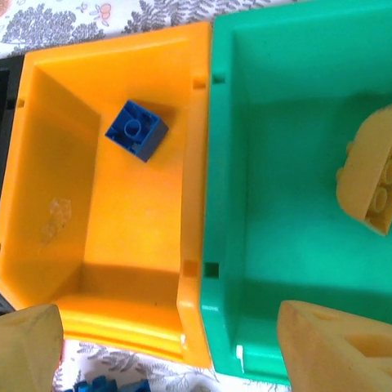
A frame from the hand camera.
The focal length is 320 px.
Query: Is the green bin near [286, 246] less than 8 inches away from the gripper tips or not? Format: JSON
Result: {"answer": true}
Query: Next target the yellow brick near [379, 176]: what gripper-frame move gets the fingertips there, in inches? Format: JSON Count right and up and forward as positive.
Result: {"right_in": 4.2, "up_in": 0.6, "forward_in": 3.0}
